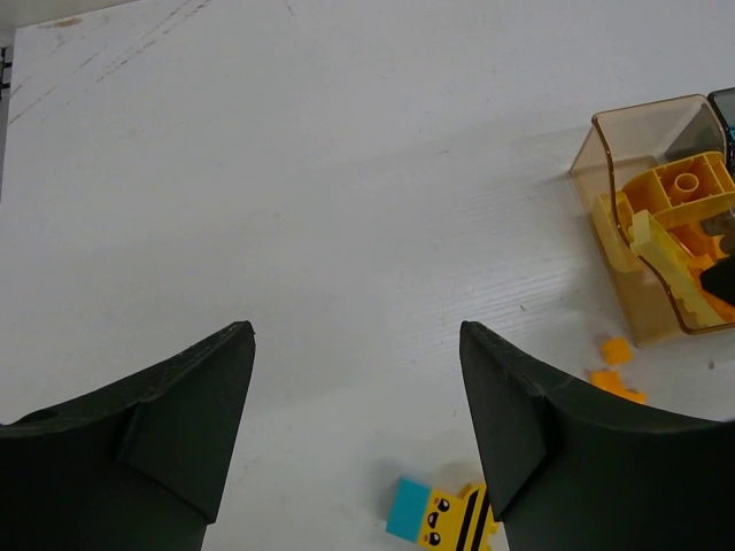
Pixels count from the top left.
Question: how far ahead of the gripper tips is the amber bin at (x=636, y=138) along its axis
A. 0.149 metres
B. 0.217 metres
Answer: B. 0.217 metres

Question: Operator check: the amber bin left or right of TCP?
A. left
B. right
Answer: B. right

